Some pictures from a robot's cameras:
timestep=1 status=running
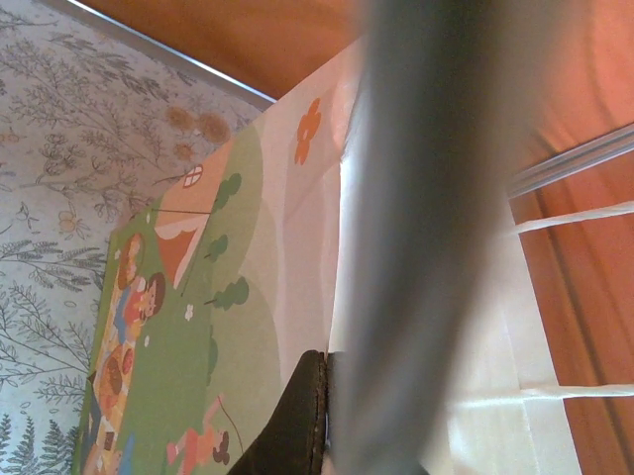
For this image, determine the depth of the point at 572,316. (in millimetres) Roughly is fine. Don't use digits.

seven hundred three millimetres

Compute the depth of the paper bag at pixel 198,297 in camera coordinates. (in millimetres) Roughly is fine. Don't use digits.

one hundred seventy-four millimetres

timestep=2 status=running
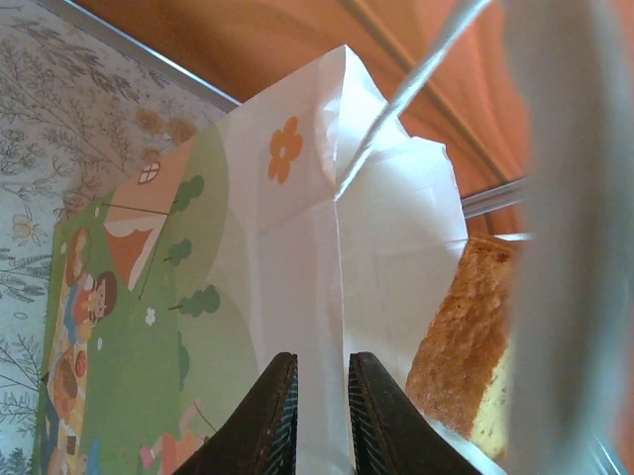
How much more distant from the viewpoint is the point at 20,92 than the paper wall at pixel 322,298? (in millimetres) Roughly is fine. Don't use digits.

one hundred seventy-six millimetres

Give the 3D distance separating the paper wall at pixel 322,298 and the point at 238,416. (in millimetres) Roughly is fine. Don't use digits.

sixty-five millimetres

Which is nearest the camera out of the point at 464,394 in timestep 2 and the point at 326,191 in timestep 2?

the point at 326,191 in timestep 2

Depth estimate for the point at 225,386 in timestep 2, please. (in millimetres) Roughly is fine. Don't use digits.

one hundred forty-nine millimetres

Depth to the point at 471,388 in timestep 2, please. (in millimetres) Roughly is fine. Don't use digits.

one hundred eighty-four millimetres

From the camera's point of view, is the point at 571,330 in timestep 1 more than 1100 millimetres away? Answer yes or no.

no

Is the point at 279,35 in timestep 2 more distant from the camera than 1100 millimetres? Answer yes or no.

no

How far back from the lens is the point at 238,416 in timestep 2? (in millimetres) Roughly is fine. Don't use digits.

sixty-two millimetres

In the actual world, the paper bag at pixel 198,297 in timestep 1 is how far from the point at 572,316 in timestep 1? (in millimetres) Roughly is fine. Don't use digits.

seven hundred fifty-two millimetres

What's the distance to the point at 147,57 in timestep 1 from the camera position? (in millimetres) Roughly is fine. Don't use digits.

three hundred ninety-eight millimetres

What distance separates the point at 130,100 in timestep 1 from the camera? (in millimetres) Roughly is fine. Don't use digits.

three hundred seventy millimetres

